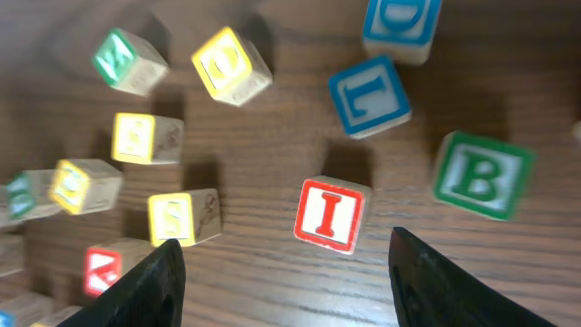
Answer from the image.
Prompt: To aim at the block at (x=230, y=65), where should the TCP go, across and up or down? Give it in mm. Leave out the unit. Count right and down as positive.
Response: (-26, -35)

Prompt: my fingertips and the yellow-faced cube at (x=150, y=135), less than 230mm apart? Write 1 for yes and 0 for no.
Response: 1

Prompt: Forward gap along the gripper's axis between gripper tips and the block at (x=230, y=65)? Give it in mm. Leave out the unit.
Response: 109

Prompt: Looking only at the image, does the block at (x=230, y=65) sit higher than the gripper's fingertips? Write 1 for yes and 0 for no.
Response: 1

